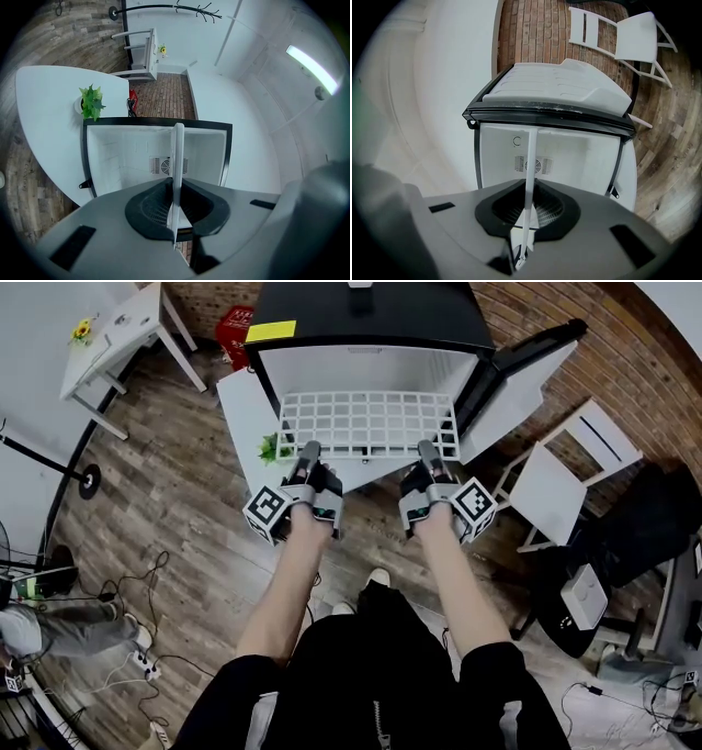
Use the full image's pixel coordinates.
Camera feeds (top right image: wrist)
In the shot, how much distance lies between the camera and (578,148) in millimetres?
377

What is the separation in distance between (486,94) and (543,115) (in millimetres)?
143

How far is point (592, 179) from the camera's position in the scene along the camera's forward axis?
0.263 meters

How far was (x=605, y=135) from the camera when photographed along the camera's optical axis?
0.581 feet

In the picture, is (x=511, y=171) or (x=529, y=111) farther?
(x=511, y=171)

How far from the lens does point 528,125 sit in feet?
0.652

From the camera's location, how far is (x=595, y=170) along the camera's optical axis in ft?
0.865

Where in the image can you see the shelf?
(530, 169)

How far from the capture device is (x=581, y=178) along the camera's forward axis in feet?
1.127

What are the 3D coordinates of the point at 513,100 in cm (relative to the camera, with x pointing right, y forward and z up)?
(-3.1, 16.2, 8.1)

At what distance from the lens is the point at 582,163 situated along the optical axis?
0.361 m

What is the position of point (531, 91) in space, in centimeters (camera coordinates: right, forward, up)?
(0.7, 19.9, 12.4)

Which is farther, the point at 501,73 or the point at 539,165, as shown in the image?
the point at 539,165

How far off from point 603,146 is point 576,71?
360mm

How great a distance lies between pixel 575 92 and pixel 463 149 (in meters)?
1.348

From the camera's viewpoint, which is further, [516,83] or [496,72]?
[496,72]

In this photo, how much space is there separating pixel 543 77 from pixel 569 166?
0.426 meters

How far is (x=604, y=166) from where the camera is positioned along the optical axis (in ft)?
0.720
